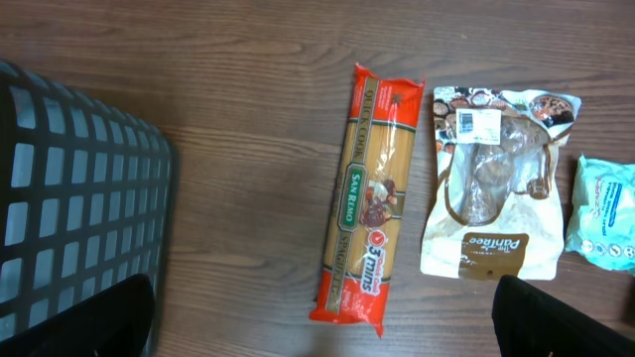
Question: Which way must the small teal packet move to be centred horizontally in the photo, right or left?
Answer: Left

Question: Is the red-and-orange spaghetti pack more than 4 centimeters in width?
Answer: Yes

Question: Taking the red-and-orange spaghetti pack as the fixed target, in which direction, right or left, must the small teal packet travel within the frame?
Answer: Left

